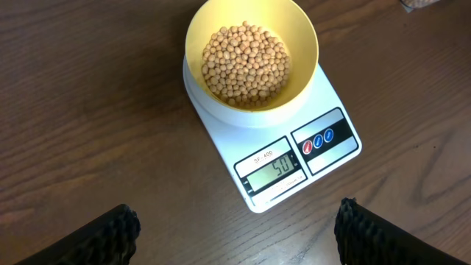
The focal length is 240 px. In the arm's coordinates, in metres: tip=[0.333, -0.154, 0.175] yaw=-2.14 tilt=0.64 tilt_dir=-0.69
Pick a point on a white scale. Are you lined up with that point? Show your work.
White scale: pixel (346, 143)
Where the gripper would land, going straight down: (222, 191)
Offset right in the picture ≈ 0.141 m
Offset up in the picture ≈ 0.054 m
Picture right, in the arm's axes = (cos(yaw), sin(yaw)) = (cos(-2.14), sin(-2.14)) = (-0.539, -0.842)
Picture up, in the arm's axes = (-sin(yaw), cos(yaw)) = (0.842, -0.539)
Move = offset right × picture right + offset up × picture up = 0.141 × (-0.539, -0.842) + 0.054 × (0.842, -0.539) = (-0.031, -0.148) m
Goal = tip + move = (0.333, -0.154) + (-0.031, -0.148) = (0.302, -0.302) m
Distance to move = √((-0.031)² + (-0.148)²) = 0.151 m
Lined up (within 0.02 m)? 0.151 ≥ 0.02, so no
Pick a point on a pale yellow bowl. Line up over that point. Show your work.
Pale yellow bowl: pixel (302, 37)
Where the gripper would land, going straight down: (222, 191)
Offset right in the picture ≈ 0.072 m
Offset up in the picture ≈ 0.149 m
Picture right, in the arm's axes = (cos(yaw), sin(yaw)) = (cos(-2.14), sin(-2.14)) = (-0.539, -0.842)
Picture up, in the arm's axes = (-sin(yaw), cos(yaw)) = (0.842, -0.539)
Move = offset right × picture right + offset up × picture up = 0.072 × (-0.539, -0.842) + 0.149 × (0.842, -0.539) = (0.087, -0.141) m
Goal = tip + move = (0.333, -0.154) + (0.087, -0.141) = (0.420, -0.295) m
Distance to move = √(0.087² + (-0.141)²) = 0.166 m
Lined up before moving (within 0.02 m)? 0.166 ≥ 0.02, so no
